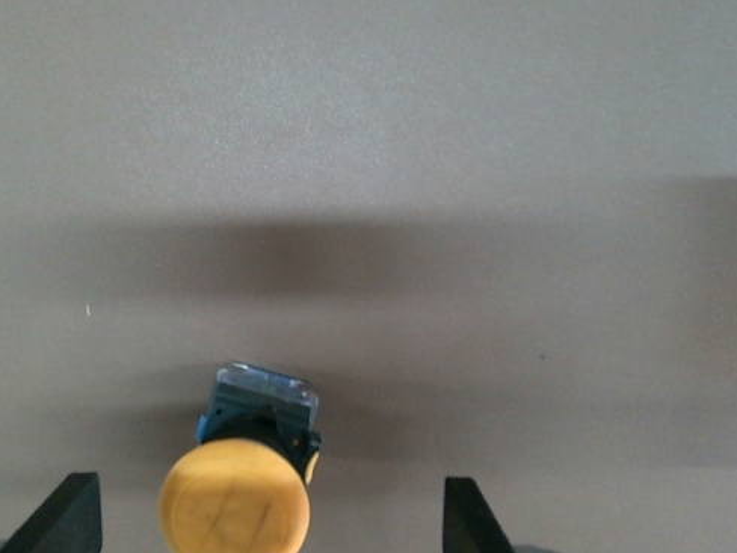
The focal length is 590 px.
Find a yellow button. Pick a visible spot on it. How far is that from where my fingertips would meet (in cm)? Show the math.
Where the fingertips would meet: pixel (277, 491), depth: about 16.4 cm
Yellow button: pixel (233, 503), depth: about 14.5 cm
Forward = object depth - fingertip depth = 14.5 - 16.4 = -1.9 cm
Right of the fingertips: about -1.0 cm
Down from the fingertips: about -0.4 cm
Straight-line distance = sqrt(forward^2 + right^2 + down^2) = sqrt((-1.9)^2 + (-1.0)^2 + (-0.4)^2) = 2.2 cm
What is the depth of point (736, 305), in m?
0.218
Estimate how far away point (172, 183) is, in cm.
21.2
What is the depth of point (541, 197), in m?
0.212
